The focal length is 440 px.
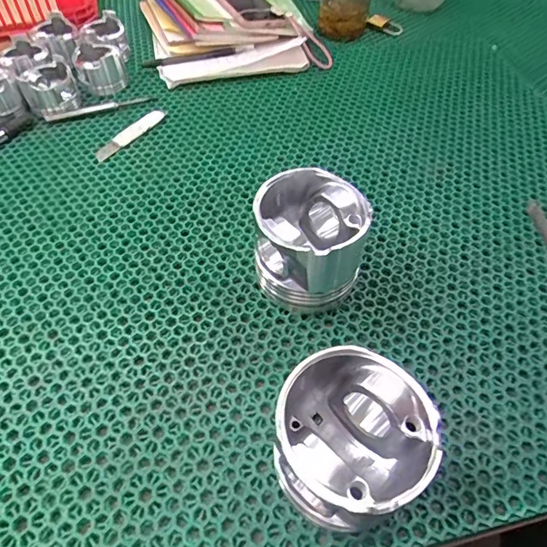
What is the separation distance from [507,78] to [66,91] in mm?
605

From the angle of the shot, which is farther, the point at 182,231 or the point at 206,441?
the point at 182,231

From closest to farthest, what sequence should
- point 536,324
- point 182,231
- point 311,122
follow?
point 536,324 < point 182,231 < point 311,122

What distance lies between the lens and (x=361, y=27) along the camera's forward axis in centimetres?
69.8

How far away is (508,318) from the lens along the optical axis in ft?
1.304

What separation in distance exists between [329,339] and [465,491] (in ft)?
0.486

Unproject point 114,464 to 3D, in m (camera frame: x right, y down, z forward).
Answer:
(-0.116, 0.139, 0.323)

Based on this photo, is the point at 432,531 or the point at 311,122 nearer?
the point at 432,531

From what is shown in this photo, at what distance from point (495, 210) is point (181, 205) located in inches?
13.41

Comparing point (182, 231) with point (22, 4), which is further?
point (22, 4)

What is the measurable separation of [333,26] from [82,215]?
1.618ft

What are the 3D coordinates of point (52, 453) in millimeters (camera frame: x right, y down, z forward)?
(-163, 133, 327)

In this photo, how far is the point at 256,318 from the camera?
39.7 cm

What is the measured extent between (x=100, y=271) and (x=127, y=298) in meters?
0.044

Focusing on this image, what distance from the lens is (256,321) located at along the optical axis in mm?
394

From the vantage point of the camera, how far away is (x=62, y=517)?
0.303m

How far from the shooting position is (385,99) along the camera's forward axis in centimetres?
60.8

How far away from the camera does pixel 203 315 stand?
39.8 cm

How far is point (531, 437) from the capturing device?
1.102 feet

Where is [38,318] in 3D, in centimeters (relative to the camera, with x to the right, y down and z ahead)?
(-20.8, 4.0, 39.4)

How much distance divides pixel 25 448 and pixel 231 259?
229 mm

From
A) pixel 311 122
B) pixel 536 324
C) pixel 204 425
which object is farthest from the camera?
pixel 311 122

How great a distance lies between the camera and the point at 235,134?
55.3 centimetres
